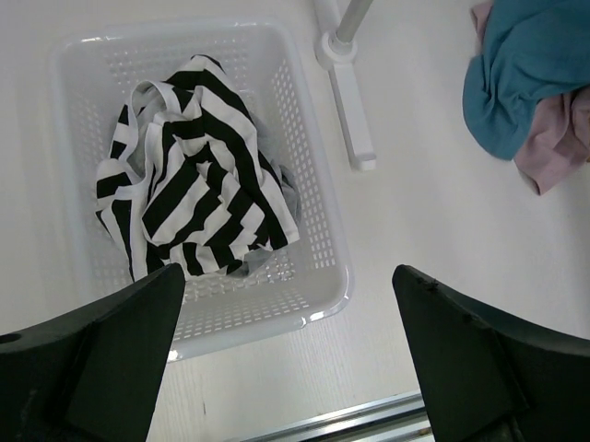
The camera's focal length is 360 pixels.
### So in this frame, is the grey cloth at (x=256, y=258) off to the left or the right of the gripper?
left

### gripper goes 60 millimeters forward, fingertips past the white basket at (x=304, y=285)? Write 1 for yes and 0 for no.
0

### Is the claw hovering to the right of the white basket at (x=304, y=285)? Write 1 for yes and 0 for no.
0

